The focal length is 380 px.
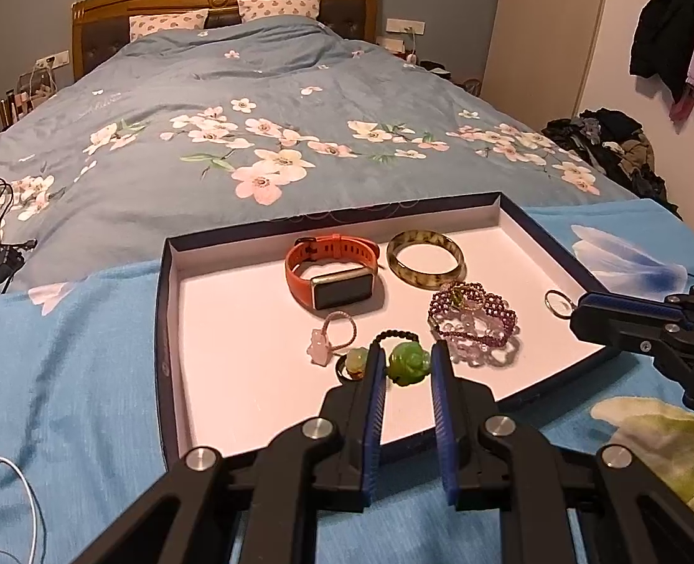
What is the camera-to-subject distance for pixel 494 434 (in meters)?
0.076

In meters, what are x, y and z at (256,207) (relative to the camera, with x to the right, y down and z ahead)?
(-0.115, -0.091, 0.465)

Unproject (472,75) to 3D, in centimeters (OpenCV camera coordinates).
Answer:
(84.5, -145.0, 230.6)

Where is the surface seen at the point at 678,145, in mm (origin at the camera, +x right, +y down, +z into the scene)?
(1385, -568, 1088)

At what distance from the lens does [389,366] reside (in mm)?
128

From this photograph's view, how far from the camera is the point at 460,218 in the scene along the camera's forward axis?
1.100 feet

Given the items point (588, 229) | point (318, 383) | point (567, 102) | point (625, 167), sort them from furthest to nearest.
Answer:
point (567, 102), point (625, 167), point (588, 229), point (318, 383)

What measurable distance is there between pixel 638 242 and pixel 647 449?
277 millimetres

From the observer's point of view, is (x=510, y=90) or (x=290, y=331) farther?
(x=510, y=90)

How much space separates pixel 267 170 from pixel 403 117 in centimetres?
51.1

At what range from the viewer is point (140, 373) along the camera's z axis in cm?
21.1

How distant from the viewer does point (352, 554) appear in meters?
0.145

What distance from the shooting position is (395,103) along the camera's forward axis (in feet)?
3.181

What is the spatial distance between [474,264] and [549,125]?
1.704 m

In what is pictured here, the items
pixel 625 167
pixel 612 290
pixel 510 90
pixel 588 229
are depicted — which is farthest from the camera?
pixel 510 90

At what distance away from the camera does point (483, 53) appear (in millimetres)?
2197

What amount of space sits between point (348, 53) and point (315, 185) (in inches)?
53.58

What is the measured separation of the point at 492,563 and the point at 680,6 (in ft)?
5.922

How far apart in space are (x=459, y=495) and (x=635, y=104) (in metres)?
1.949

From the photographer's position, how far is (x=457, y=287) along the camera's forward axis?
25.9 cm

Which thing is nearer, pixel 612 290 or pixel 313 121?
pixel 612 290

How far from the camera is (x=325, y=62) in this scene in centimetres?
143.0

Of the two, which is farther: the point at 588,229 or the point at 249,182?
the point at 249,182
